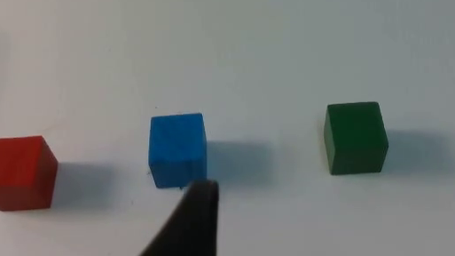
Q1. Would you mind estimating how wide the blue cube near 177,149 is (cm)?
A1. For the blue cube near 177,149, the width is 5.3 cm.

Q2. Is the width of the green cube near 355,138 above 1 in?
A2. Yes

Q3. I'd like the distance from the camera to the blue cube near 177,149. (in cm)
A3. In this image, the depth of the blue cube near 177,149 is roughly 48.6 cm.

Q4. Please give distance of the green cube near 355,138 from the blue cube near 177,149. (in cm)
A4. The distance from the green cube near 355,138 to the blue cube near 177,149 is 16.0 cm.

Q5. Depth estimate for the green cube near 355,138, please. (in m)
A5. The green cube near 355,138 has a depth from the camera of 0.486 m.

